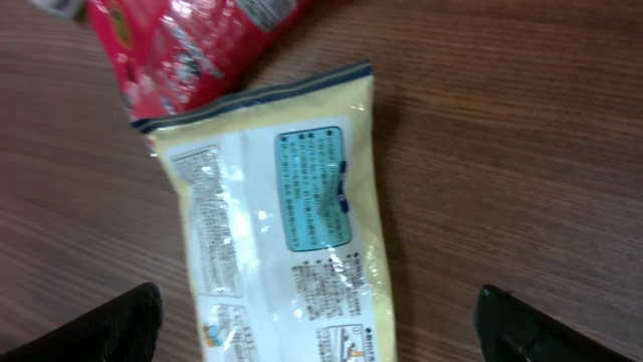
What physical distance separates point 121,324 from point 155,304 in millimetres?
16

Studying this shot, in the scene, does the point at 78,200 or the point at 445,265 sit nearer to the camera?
the point at 445,265

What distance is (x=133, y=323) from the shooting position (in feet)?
0.263

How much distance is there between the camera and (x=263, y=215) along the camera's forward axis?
165mm

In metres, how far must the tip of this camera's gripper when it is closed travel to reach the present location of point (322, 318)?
0.081

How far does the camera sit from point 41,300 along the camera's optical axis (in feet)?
0.896

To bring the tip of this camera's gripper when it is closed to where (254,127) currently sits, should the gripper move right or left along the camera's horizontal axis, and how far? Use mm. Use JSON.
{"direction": "left", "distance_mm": 31}

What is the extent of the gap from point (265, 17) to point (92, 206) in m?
0.195

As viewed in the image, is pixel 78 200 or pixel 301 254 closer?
pixel 301 254

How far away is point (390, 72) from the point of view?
0.177 metres

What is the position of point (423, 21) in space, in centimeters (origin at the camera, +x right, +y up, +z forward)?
(5.5, 8.3, 17.1)

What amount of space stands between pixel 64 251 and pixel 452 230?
29.2 centimetres

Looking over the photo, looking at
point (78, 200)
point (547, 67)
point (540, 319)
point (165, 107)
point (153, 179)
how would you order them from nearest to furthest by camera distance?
point (540, 319) < point (547, 67) < point (165, 107) < point (153, 179) < point (78, 200)

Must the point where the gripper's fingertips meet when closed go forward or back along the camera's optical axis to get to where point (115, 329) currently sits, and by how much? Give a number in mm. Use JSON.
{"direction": "back", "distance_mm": 21}

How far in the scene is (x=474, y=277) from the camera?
0.173 metres

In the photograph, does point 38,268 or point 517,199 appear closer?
point 517,199

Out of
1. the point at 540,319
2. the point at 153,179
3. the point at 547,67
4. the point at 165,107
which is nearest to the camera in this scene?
the point at 540,319

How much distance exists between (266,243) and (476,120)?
12.5 cm

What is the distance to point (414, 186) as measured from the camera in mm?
178

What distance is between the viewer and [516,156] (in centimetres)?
16.3

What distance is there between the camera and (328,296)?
0.540 feet

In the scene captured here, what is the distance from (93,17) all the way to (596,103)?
0.299 metres

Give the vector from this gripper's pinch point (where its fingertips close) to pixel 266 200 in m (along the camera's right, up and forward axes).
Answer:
(-0.026, 0.024, 0.069)

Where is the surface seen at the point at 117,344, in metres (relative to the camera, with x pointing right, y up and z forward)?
(-0.047, -0.038, 0.075)

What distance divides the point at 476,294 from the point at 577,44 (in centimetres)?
13.2

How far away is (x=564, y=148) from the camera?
0.513 ft

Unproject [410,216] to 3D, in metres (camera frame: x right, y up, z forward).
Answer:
(0.051, -0.020, 0.180)
